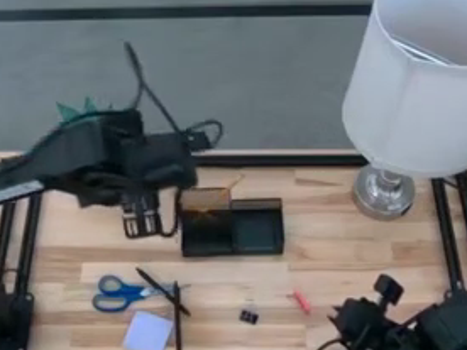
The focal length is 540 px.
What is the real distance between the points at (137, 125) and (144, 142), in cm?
3.6
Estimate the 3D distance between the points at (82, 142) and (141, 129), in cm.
17.3
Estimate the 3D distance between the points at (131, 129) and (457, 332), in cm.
52.2
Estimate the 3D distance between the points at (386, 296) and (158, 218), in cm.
38.3
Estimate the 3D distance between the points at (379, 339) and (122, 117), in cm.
50.0
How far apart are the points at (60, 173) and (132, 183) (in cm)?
8.3
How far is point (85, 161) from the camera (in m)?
0.597
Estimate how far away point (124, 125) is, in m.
0.762
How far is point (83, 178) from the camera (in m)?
0.603
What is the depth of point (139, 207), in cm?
79.0
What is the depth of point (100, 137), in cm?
62.3
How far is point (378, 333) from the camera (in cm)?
82.2
